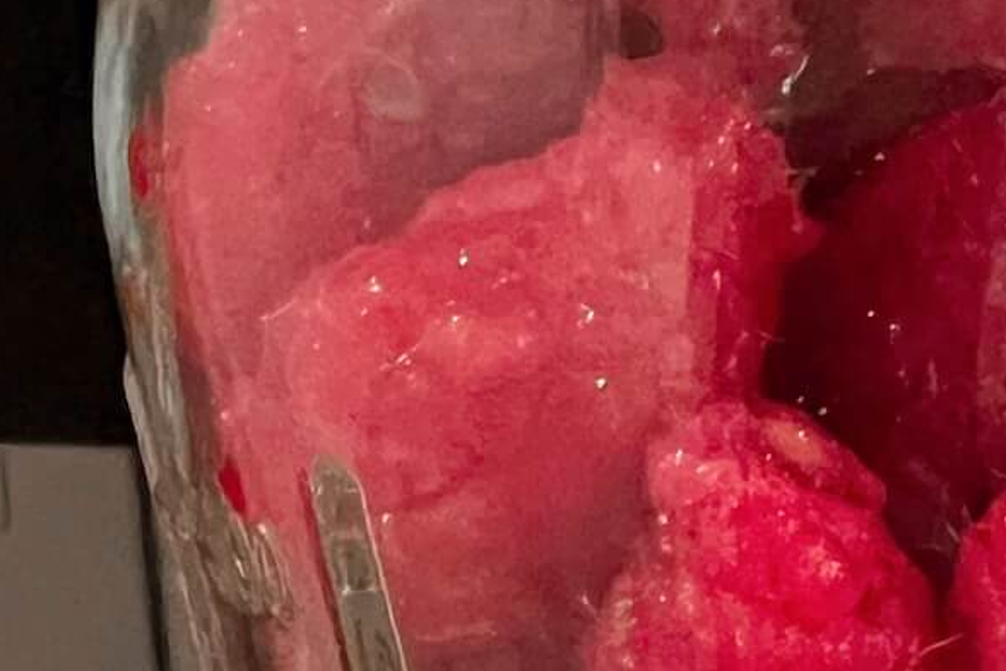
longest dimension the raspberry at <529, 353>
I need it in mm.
28
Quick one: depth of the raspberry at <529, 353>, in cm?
14.8
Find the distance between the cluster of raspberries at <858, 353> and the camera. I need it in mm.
149
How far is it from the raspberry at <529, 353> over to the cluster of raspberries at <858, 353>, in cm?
1.4
